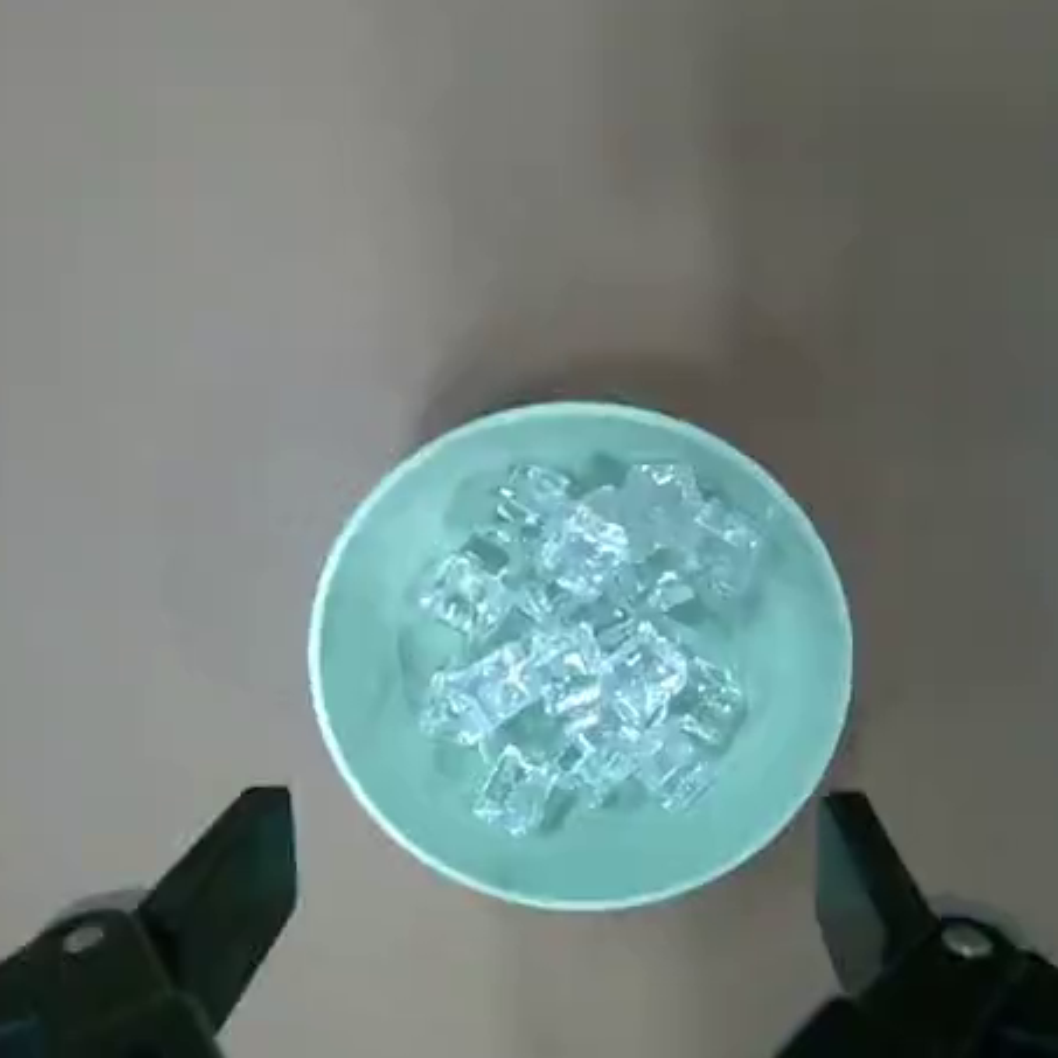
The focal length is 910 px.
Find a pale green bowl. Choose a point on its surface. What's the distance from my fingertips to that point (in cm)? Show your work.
Where the fingertips would meet: at (561, 804), depth: about 15.6 cm
Pale green bowl: at (613, 860), depth: about 25.4 cm
Forward = object depth - fingertip depth = 25.4 - 15.6 = 9.8 cm
Right of the fingertips: about 0.9 cm
Down from the fingertips: about 4.8 cm
Distance = sqrt(forward^2 + right^2 + down^2) = sqrt(9.8^2 + 0.9^2 + 4.8^2) = 10.9 cm
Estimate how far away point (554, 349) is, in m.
0.26
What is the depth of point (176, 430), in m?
0.27
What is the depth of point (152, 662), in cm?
28.0
